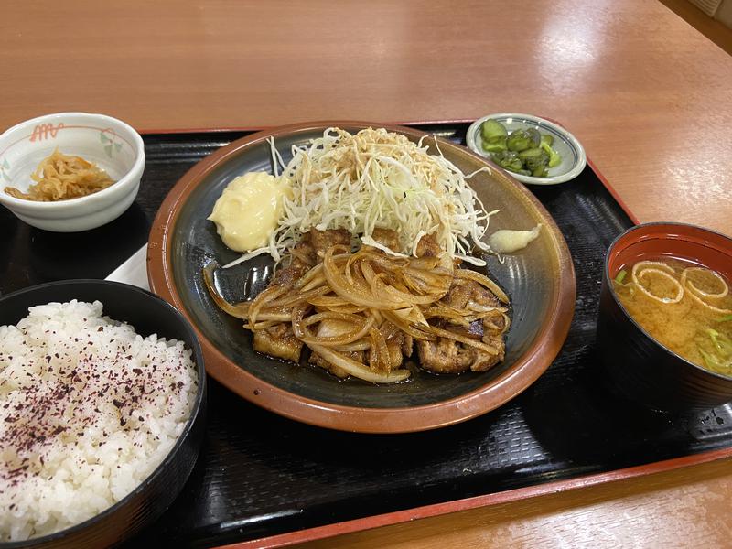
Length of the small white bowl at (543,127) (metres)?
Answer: 0.094 m
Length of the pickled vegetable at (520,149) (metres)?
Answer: 0.065 m
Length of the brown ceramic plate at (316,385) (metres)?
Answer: 0.239 m
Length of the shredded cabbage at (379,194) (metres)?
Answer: 0.148 m
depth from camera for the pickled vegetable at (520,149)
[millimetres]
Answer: 529 mm
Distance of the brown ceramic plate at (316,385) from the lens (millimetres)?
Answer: 369 mm
